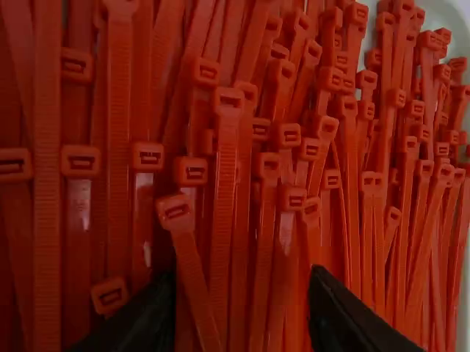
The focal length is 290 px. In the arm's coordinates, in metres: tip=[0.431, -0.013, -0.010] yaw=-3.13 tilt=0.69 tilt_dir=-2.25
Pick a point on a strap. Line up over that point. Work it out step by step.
Strap: at (48, 11)
Going straight down, the gripper lands at: (241, 281)
Error right in the picture ≈ -0.056 m
Error up in the picture ≈ 0.076 m
Picture right, in the arm's axes = (cos(yaw), sin(yaw)) = (cos(-3.13), sin(-3.13)) = (-1.000, -0.012)
Picture up, in the arm's axes = (-sin(yaw), cos(yaw)) = (0.012, -1.000)
Move = error right * picture right + error up * picture up = -0.056 * (-1.000, -0.012) + 0.076 * (0.012, -1.000) = (0.057, -0.075) m
Goal = tip + move = (0.431, -0.013) + (0.057, -0.075) = (0.488, -0.088) m
Distance to move = sqrt(0.057^2 + (-0.075)^2) = 0.094 m
Lined up to begin with (within 0.02 m)? 0.094 >= 0.02, so no
